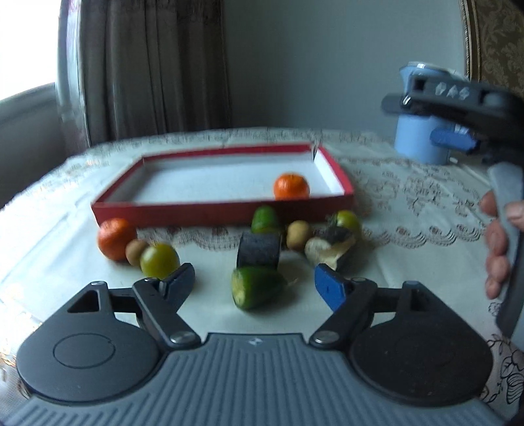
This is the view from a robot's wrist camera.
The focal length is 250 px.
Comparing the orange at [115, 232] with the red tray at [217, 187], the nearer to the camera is the orange.
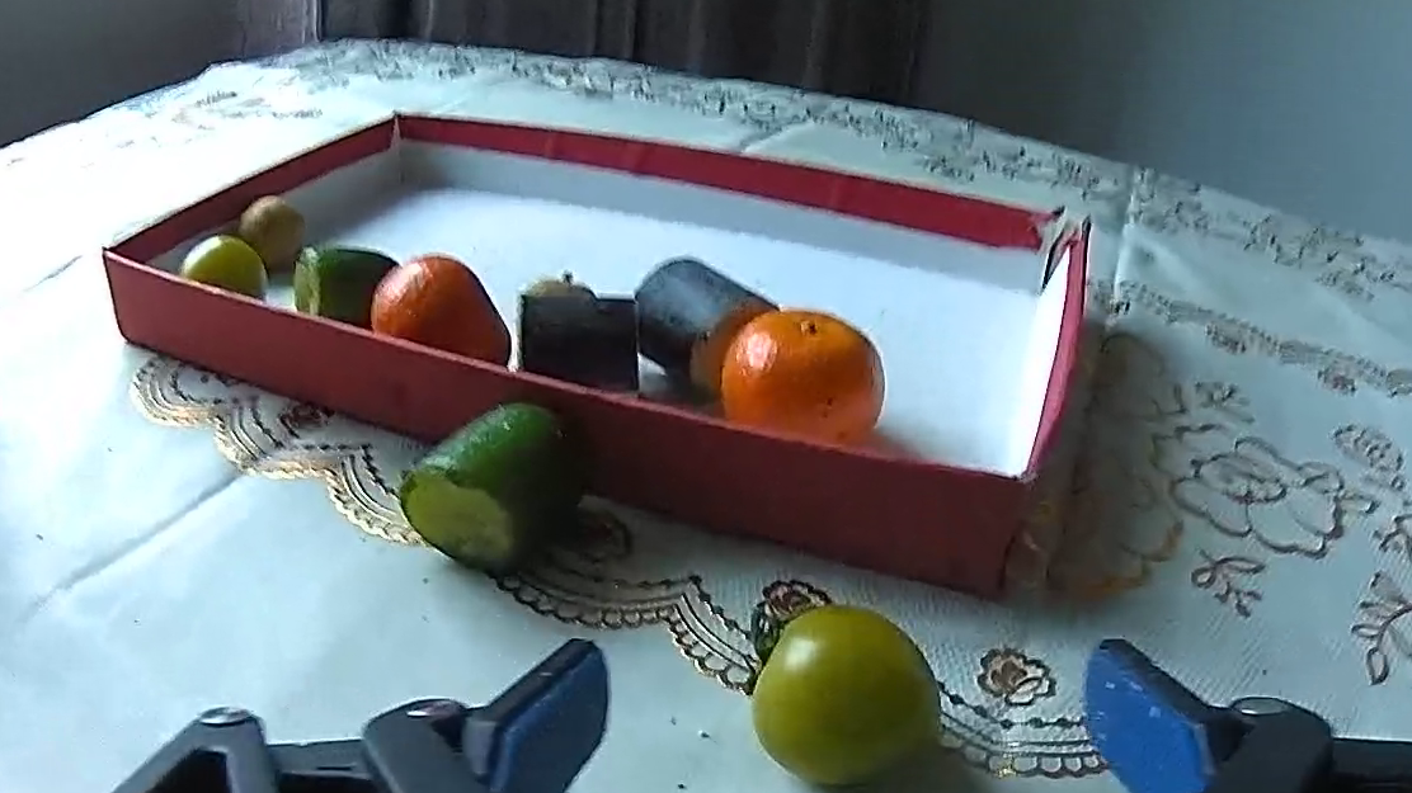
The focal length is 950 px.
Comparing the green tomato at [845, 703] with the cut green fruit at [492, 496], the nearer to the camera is the green tomato.
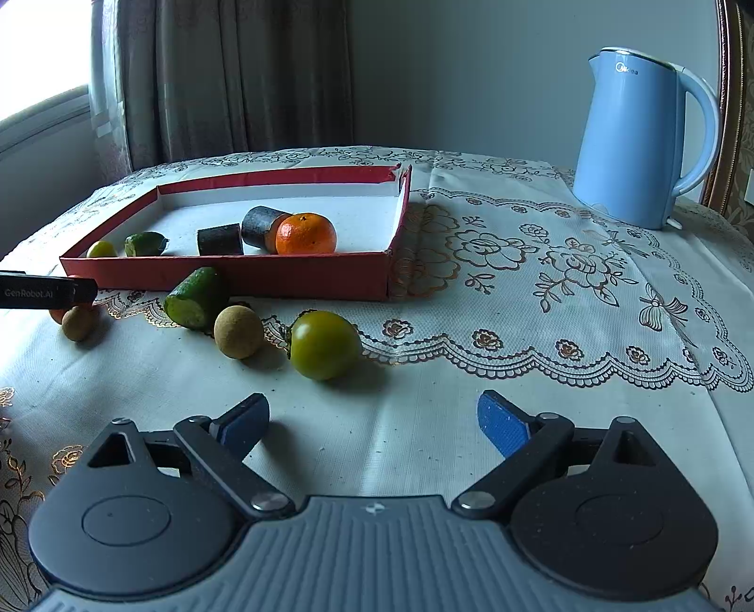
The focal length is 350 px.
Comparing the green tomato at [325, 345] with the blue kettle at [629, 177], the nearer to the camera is the green tomato.
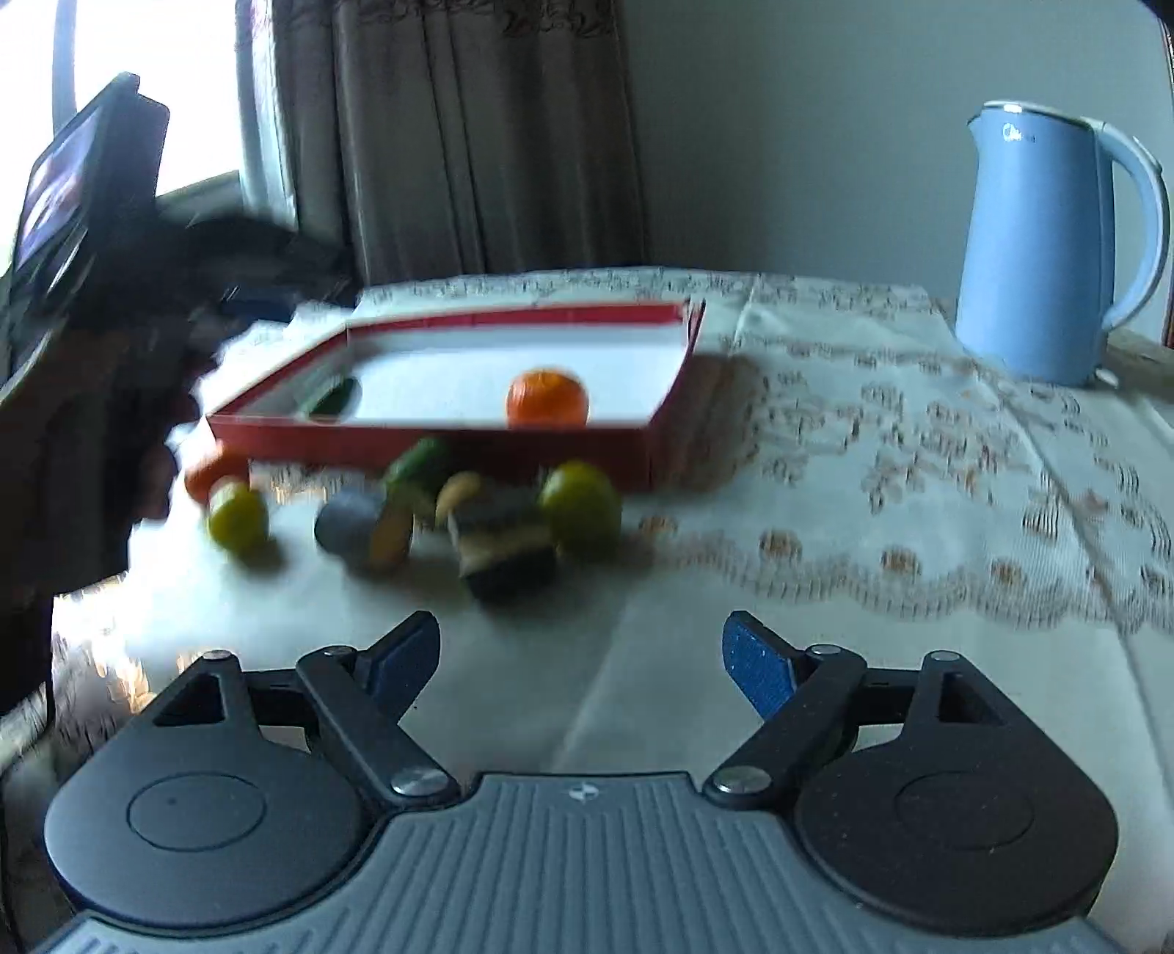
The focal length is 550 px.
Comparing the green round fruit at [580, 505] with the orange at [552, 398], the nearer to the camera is the green round fruit.
